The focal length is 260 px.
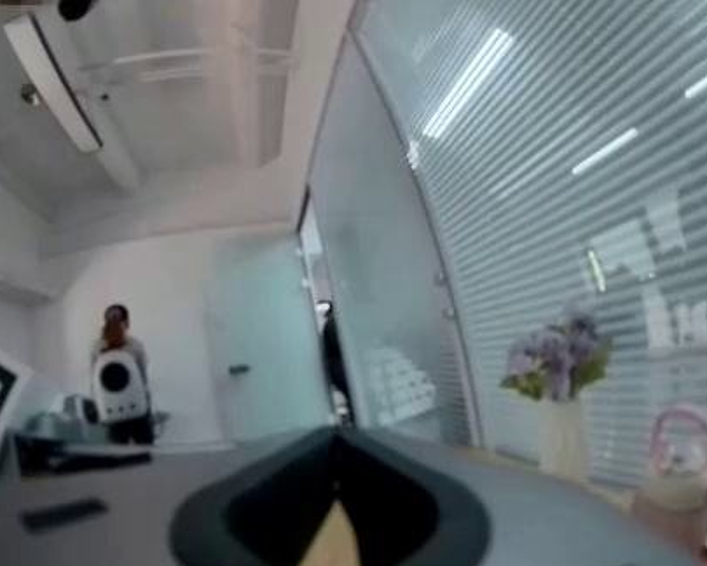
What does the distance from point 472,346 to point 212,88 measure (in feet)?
9.206

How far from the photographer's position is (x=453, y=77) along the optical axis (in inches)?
20.85

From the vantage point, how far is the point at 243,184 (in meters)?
2.789

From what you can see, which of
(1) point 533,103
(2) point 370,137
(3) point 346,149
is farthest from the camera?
(3) point 346,149

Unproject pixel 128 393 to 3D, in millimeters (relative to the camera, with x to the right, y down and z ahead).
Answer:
(-1254, 610, 1098)

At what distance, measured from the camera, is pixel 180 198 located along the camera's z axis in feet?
8.342

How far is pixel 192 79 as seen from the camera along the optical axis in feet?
5.755

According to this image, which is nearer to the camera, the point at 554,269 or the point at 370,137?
the point at 554,269

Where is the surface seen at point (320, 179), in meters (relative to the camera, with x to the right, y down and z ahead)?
(-0.204, -0.663, 1.613)

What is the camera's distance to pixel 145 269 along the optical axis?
2.218 metres

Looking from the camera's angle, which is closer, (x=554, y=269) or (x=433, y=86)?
(x=554, y=269)

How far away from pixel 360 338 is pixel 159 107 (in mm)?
2712

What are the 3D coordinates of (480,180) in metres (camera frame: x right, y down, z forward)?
(0.278, -0.223, 0.534)

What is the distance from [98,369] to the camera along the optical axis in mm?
1019

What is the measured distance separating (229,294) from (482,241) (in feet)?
7.695

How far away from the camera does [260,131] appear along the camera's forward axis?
2569 mm

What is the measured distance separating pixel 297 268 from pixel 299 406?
134.7cm

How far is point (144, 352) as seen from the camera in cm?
148.9

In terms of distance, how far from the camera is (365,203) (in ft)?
3.507

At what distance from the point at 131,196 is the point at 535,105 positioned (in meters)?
3.564

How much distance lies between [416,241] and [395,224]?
128 mm

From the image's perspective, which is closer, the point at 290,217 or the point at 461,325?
the point at 461,325

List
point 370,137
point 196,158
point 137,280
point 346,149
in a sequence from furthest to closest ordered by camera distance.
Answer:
point 196,158, point 137,280, point 346,149, point 370,137
